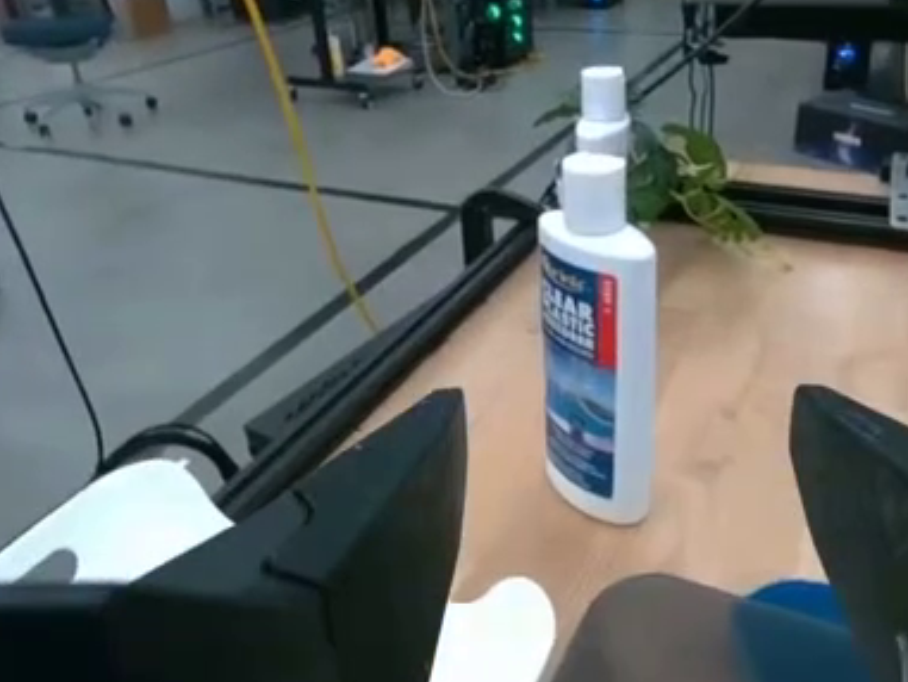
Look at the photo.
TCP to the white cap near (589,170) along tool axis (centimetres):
21.8
